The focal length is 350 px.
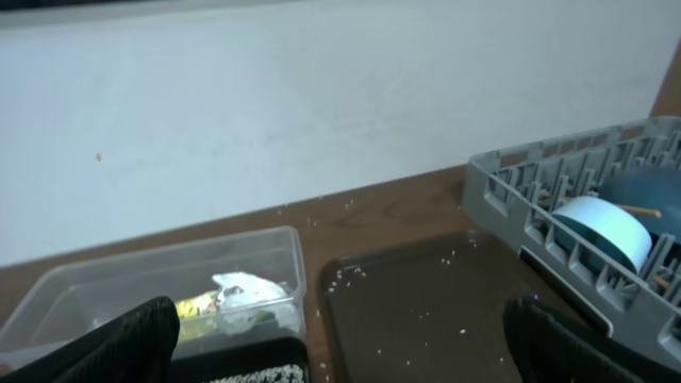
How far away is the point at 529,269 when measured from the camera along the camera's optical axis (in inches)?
19.33

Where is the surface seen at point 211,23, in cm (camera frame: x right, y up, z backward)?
(-19.8, 25.3, -51.6)

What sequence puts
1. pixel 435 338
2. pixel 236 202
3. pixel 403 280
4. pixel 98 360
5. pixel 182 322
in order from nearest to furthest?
pixel 98 360
pixel 182 322
pixel 435 338
pixel 403 280
pixel 236 202

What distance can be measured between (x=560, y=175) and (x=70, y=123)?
2.753 ft

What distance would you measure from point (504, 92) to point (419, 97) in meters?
0.203

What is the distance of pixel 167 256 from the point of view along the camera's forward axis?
0.457 metres

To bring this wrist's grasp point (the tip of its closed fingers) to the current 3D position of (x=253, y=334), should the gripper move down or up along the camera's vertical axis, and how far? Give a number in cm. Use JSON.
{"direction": "down", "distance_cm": 12.6}

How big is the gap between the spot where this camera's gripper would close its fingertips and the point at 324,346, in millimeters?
363

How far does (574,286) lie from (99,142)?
2.348ft

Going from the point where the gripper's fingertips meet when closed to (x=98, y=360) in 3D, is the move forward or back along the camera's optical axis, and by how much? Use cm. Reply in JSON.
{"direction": "back", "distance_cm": 3.0}

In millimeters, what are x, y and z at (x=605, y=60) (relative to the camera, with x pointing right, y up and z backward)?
(597, 299, -776)

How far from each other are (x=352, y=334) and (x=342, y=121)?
0.383 metres

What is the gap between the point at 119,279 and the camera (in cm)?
45.9

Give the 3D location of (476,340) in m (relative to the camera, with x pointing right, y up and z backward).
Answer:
(0.161, -0.180, -0.414)

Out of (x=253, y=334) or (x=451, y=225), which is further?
(x=451, y=225)

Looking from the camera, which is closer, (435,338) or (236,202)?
(435,338)

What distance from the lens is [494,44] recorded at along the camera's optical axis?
0.673m

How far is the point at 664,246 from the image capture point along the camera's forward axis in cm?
42.3

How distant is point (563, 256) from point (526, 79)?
1.470ft

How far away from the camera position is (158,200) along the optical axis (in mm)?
619

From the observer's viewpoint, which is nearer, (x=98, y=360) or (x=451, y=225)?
(x=98, y=360)

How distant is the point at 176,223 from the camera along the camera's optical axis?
0.652 metres

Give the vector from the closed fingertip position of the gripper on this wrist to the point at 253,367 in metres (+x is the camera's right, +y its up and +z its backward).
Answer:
(-0.103, -0.170, -0.303)

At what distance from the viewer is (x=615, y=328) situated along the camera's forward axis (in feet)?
1.258

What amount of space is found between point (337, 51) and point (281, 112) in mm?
143

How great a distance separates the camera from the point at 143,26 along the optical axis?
493 millimetres

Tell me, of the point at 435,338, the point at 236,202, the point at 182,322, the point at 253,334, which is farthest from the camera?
the point at 236,202
